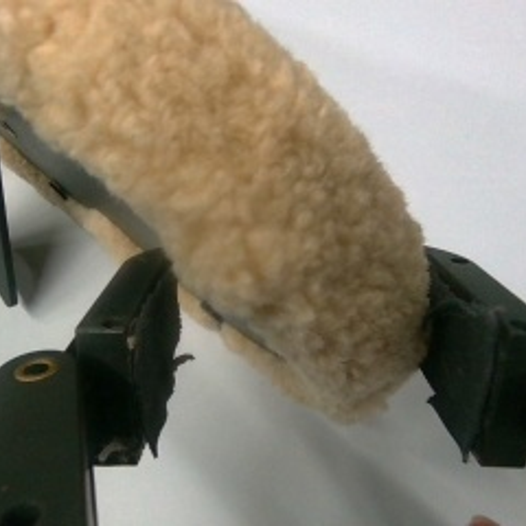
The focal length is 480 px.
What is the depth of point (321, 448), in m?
0.145
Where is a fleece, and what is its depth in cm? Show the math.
Position in the image: (154, 84)
Endpoints: (118, 197), (263, 32)
Apparent span = √((263 − 118)² + (197 − 32)²) = 220 px
Actual span ≈ 3.1 cm
Distance from the camera = focal length × actual span ÷ apparent span = 480 × 3.1 ÷ 220 = 6.8 cm
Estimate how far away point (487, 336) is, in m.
0.069
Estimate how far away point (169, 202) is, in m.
0.066
